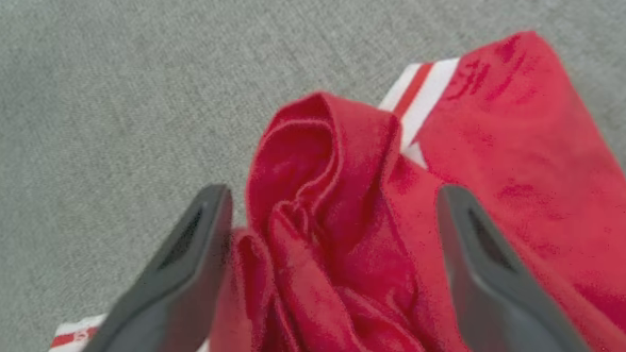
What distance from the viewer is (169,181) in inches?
7.15

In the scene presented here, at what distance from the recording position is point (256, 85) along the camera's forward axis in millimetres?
181

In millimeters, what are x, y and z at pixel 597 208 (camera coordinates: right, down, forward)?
(67, 8, 119)

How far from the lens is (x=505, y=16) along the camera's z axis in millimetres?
162

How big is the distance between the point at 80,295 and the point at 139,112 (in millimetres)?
69

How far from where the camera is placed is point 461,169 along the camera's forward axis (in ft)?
0.43

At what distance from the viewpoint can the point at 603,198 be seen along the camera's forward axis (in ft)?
0.39

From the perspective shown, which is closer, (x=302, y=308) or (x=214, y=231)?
(x=214, y=231)

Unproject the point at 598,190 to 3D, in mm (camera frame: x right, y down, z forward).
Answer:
(67, 3, 120)

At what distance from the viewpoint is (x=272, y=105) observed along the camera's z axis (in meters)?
0.18

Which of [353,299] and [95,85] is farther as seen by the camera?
[95,85]

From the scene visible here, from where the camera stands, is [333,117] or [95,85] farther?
[95,85]

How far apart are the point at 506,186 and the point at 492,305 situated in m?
0.05

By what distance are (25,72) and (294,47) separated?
0.13 meters

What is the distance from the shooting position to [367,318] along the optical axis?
0.12m

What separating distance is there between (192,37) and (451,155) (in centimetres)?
11.5

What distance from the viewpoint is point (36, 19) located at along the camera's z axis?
23.2cm
